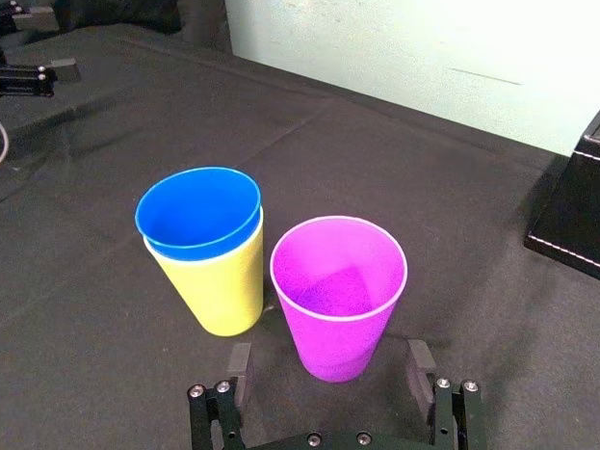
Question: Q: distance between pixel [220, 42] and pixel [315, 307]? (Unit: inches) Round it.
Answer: 31

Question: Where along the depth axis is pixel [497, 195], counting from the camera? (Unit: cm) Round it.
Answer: 33

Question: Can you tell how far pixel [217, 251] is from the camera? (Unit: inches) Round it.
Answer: 7

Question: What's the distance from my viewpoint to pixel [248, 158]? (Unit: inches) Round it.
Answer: 16

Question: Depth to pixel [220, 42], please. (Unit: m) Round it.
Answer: 0.85

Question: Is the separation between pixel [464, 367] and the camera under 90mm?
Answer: no

